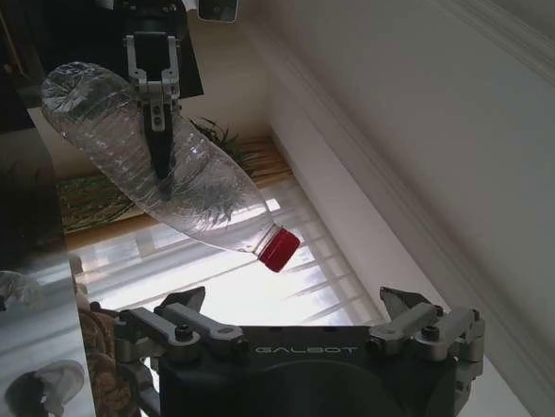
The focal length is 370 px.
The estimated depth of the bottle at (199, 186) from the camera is 0.27 m.
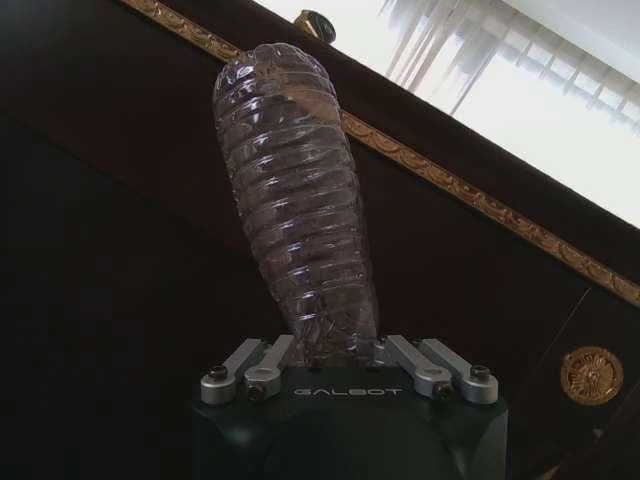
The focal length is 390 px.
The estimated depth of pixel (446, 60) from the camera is 1.44 m.
